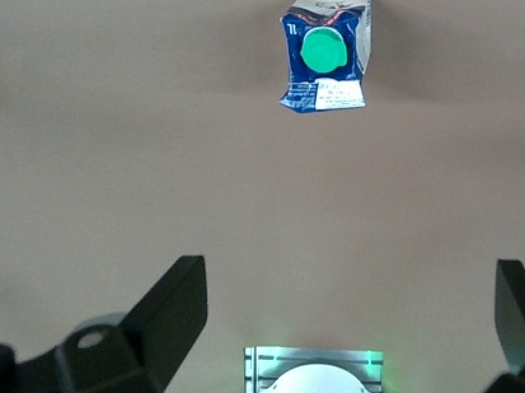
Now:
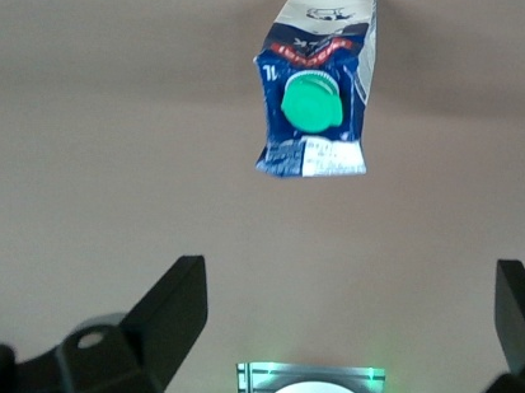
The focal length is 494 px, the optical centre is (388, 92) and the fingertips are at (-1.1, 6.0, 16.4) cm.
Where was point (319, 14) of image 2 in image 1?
[325, 5]
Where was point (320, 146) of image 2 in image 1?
[330, 86]
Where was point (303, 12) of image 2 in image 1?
[312, 3]
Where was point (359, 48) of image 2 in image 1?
[358, 15]
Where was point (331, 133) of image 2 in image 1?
[338, 74]
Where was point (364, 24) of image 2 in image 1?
[362, 6]
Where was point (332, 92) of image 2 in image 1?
[339, 39]
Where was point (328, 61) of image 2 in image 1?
[335, 21]
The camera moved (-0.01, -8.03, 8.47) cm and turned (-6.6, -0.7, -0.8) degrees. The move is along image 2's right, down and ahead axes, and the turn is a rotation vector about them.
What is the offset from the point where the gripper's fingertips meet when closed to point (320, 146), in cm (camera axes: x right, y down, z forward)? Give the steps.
In image 1: (330, 86)
Lens distortion: small
Corrected for the turn = (330, 86) rotated by (6.6, 0.7, 0.8) degrees = (336, 28)
Parallax in y = 28 - 146 = -118 px
Pixels from centre = 28 - 92 = -64 px
Depth = (focal length × move down - pixels from centre × move ahead) / parallax = (494 × (-8.03) - (-64) × 8.47) / (-118) = (-3966.82 - (-542.08)) / (-118) = -3424.74 / (-118) = 29.0 cm
Right of the camera = (x - centre x) × depth / focal length = (320 - 388) × 29.0 / 494 = -4.0 cm
Down from the camera = (y - centre y) × depth / focal length = (146 - 92) × 29.0 / 494 = 3.2 cm
Offset = (right, down, depth) - fingertips = (-4.0, 3.2, 29.0) - (-1.1, 6.0, 16.4) = (-2.9, -2.8, 12.6) cm
Between the fingers? no
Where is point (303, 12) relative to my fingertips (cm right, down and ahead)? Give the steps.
In image 1: (312, 3)
Lens distortion: small
Corrected for the turn = (312, 3) rotated by (6.6, 0.7, 0.8) degrees = (318, -58)
Parallax in y = -58 - 12 = -70 px
Pixels from centre = -58 - 92 = -150 px
Depth = (focal length × move down - pixels from centre × move ahead) / parallax = (494 × (-8.03) - (-150) × 8.47) / (-70) = (-3966.82 - (-1270.5)) / (-70) = -2696.32 / (-70) = 38.5 cm
Right of the camera = (x - centre x) × depth / focal length = (303 - 388) × 38.5 / 494 = -6.6 cm
Down from the camera = (y - centre y) × depth / focal length = (12 - 92) × 38.5 / 494 = -6.2 cm
Offset = (right, down, depth) - fingertips = (-6.6, -6.2, 38.5) - (-1.1, 6.0, 16.4) = (-5.5, -12.2, 22.1) cm
Between the fingers? no
